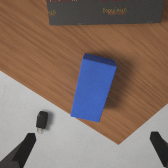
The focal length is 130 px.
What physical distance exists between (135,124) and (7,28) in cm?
25.4

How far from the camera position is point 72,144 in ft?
0.887

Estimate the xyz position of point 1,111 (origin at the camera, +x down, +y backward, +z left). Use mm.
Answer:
(50, -253, 147)

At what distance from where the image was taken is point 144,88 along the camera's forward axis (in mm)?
209

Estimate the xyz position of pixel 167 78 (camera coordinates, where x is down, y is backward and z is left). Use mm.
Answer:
(-8, -199, -129)

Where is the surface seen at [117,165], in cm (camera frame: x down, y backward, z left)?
(17.6, -28.4, -7.3)

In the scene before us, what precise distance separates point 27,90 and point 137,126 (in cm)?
20.2

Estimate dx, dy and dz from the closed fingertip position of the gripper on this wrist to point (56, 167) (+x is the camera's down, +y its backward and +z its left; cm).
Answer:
(14.4, -19.8, 6.6)

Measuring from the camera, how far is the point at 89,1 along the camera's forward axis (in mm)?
151

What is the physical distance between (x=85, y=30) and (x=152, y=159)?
0.282m

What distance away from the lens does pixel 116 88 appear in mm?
213

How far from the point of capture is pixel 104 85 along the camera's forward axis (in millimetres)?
173

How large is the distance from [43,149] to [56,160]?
3.8 cm

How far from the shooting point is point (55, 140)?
0.884ft

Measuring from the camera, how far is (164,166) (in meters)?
0.080

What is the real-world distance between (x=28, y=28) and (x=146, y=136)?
0.877ft

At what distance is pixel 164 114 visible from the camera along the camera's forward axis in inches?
8.85

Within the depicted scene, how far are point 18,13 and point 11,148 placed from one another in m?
0.257

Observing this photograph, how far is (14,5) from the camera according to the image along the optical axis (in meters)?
0.181
